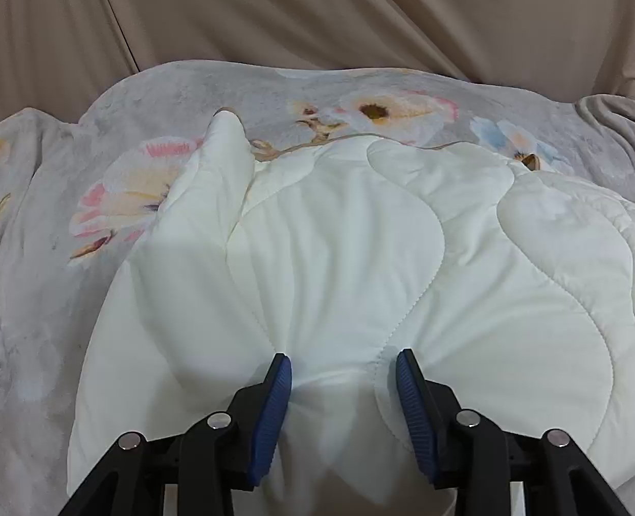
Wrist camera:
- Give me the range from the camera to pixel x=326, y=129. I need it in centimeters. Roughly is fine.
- approximately 36 centimeters
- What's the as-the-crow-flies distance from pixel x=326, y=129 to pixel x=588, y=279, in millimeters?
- approximately 315 millimeters
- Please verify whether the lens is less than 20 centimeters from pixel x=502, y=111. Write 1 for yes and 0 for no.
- 0
